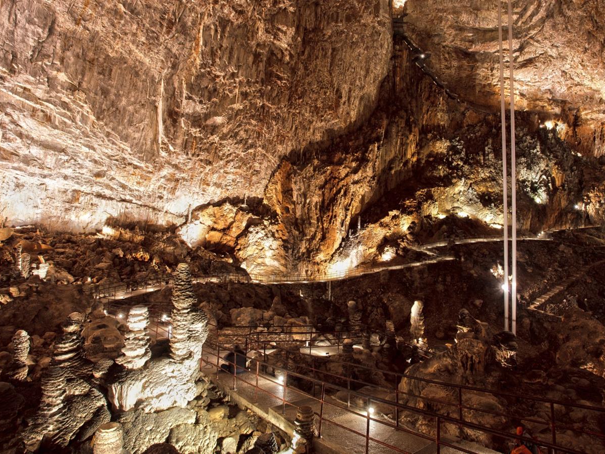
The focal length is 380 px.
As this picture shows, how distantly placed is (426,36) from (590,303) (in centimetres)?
1754

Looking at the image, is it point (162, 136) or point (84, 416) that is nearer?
point (84, 416)

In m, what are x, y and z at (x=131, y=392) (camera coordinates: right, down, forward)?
(-2.89, 2.83, 6.78)

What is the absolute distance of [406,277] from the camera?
16.8m

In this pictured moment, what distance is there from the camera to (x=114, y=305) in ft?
40.4

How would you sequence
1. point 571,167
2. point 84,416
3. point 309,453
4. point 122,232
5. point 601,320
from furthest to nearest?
point 571,167 > point 122,232 > point 601,320 > point 84,416 > point 309,453

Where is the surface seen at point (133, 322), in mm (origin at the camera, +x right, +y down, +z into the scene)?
(-2836, 1618, 6753)

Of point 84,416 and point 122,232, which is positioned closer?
point 84,416

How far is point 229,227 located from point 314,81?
888 centimetres

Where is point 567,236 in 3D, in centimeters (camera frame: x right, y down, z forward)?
(1431, 50, 1902)

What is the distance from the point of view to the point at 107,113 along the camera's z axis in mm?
13817

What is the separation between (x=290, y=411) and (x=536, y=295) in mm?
13189

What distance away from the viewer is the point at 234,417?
6885 mm

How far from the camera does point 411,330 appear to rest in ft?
42.4

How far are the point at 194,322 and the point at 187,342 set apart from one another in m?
0.39

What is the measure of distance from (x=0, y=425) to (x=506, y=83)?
25966 mm

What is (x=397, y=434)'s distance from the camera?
520 cm

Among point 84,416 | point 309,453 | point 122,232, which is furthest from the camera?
point 122,232

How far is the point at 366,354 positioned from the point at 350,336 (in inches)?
76.1

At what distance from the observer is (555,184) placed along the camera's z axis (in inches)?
911

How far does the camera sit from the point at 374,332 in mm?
12119

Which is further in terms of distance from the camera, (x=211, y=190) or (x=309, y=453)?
(x=211, y=190)

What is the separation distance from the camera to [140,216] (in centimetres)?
1811
